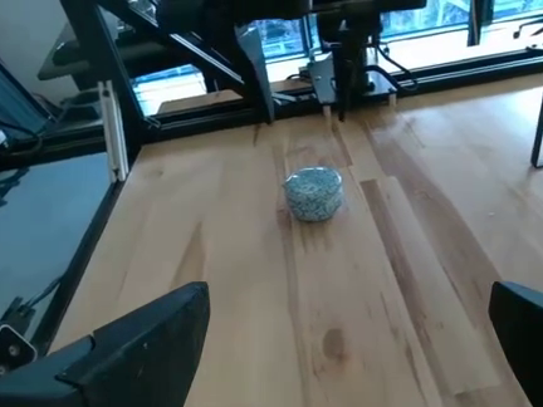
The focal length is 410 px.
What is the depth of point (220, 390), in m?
0.30
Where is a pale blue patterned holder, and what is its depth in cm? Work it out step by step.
Location: (313, 186)
Edges: (285, 194), (342, 194)
Span in pixels = 342 − 285 = 57 px
True span ≈ 6.0 cm
Distance from the camera = focal length × true span ÷ span in pixels = 410 × 6.0 ÷ 57 = 43.2 cm
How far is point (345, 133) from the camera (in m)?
0.60
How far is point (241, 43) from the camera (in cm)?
29.9
